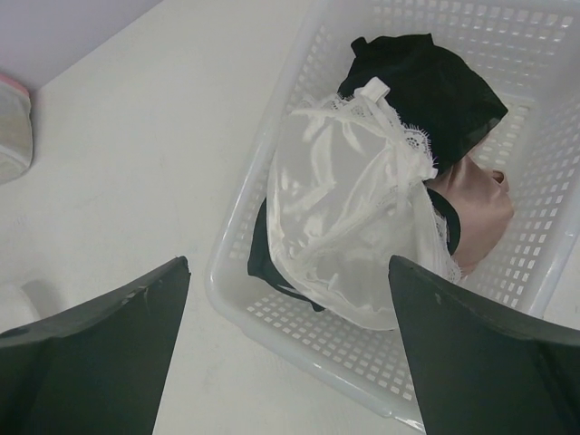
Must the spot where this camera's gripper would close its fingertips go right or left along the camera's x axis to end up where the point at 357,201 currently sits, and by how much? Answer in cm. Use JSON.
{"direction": "right", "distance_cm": 5.2}

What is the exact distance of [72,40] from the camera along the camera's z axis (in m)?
0.575

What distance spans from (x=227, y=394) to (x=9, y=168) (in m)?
0.526

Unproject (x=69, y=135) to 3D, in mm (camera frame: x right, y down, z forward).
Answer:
(-379, -148, 599)

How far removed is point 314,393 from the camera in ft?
1.296

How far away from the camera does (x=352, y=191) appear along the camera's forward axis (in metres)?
0.273

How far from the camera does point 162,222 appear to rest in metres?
0.503

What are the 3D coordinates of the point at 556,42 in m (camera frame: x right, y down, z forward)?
(0.211, -0.143, 0.278)

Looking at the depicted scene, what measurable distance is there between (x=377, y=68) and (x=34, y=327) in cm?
33.8

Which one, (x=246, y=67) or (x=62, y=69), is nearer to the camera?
(x=246, y=67)

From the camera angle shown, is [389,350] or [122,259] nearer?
[389,350]

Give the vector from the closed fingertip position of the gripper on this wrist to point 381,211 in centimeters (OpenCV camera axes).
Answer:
(7.1, -2.6, 12.2)

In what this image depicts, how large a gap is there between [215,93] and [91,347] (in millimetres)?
471

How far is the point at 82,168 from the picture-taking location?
57.8 cm

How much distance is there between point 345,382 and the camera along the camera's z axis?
0.934 ft

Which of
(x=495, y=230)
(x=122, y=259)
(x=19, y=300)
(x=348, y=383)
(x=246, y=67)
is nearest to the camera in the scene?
(x=348, y=383)

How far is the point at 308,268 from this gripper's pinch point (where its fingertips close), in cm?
15.5

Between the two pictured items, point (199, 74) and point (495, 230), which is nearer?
point (495, 230)

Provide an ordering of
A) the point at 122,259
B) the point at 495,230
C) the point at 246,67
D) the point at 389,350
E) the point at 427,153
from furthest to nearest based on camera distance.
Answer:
1. the point at 122,259
2. the point at 246,67
3. the point at 389,350
4. the point at 495,230
5. the point at 427,153

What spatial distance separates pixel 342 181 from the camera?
0.283 metres

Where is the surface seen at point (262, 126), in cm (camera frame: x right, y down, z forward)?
(-2.8, -9.3, 34.4)

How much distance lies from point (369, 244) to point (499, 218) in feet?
0.382

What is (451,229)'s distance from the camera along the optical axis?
0.280 m

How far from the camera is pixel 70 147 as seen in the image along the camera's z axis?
595 mm

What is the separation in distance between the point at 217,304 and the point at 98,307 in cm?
25.1

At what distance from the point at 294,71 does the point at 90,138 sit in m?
0.412

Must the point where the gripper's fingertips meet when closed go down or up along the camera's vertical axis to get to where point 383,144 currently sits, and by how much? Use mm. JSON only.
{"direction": "up", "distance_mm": 75}
